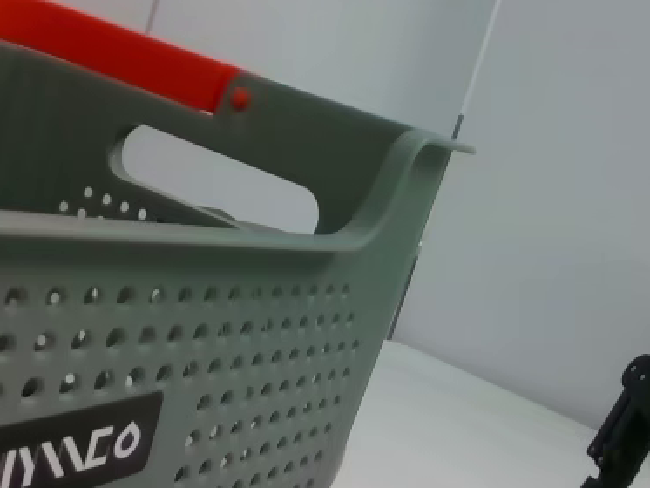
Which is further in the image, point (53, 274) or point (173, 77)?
point (173, 77)

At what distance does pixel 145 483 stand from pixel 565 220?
0.647m

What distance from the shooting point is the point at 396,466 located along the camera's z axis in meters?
0.616

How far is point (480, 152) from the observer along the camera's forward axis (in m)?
0.902

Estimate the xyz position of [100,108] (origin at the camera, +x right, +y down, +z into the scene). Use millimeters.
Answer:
(-99, -60, 479)

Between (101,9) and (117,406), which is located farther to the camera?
(101,9)

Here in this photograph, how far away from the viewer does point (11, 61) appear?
19.12 inches

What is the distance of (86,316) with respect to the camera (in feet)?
0.770

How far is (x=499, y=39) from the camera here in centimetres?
89.2

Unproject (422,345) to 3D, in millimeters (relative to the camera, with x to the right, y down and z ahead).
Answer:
(86, 90, 931)

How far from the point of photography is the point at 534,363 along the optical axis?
0.883 metres

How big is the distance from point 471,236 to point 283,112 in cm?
49.5

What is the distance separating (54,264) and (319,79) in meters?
0.514

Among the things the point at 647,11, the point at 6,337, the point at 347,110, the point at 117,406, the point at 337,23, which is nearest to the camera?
the point at 6,337

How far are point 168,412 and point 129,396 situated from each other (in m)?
0.018

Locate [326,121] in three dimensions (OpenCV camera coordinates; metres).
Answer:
(0.001, -0.049, 0.421)

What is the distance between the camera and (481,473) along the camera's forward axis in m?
0.650

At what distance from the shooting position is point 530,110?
2.889 ft

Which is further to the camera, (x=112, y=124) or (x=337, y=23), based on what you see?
(x=337, y=23)

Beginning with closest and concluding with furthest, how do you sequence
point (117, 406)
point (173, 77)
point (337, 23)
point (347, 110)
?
point (117, 406) < point (347, 110) < point (173, 77) < point (337, 23)

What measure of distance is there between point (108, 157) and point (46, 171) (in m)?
0.031

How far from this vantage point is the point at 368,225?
12.44 inches

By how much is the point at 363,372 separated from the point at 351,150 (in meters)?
0.093
